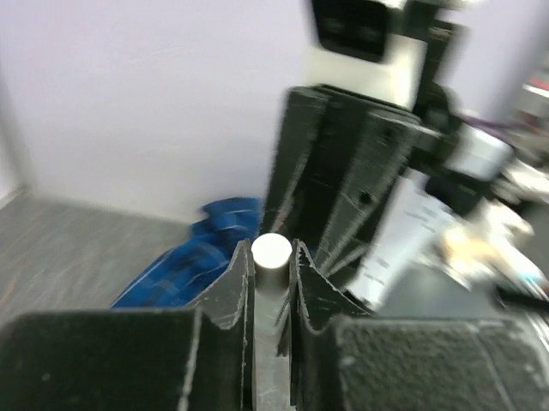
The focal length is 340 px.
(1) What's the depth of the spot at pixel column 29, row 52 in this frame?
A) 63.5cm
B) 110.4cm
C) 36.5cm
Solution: A)
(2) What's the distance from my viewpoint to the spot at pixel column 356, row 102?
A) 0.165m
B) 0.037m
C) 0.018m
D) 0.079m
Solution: A)
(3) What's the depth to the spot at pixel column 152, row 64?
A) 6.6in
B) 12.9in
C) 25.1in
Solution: C)
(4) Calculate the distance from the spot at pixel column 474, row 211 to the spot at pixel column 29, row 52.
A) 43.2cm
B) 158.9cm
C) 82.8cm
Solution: C)
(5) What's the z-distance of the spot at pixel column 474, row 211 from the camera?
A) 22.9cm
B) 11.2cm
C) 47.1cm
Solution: C)
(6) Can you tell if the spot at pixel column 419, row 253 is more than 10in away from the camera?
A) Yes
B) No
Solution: A)
